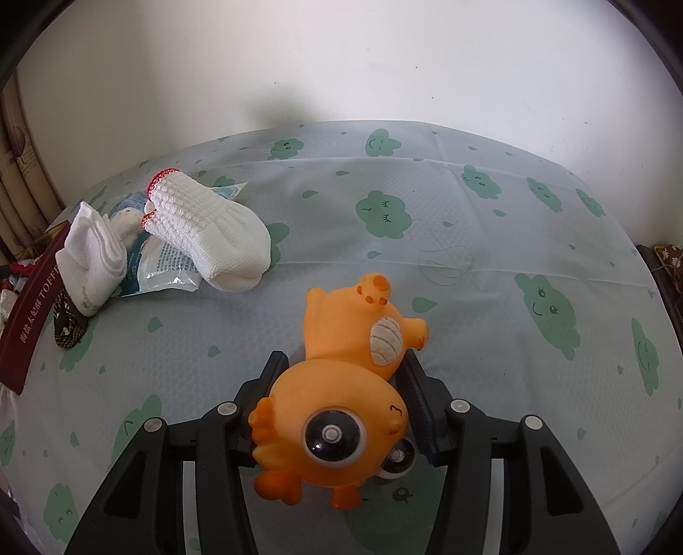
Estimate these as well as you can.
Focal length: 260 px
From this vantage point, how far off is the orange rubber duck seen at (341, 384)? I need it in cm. The orange rubber duck seen at (341, 384) has a depth from the camera of 7.3 cm.
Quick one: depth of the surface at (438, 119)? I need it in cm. From the lens, the surface at (438, 119) is about 30.5 cm away.
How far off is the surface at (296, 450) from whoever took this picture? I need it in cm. The distance between the camera and the surface at (296, 450) comes out to 6.3 cm.
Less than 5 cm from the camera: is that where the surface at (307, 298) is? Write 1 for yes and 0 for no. 0
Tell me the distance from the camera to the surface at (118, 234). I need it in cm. The estimated depth of the surface at (118, 234) from the camera is 14.7 cm.
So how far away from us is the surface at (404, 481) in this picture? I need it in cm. The z-distance from the camera to the surface at (404, 481) is 8.8 cm.
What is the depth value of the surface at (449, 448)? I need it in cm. The distance between the camera and the surface at (449, 448) comes out to 6.1 cm.
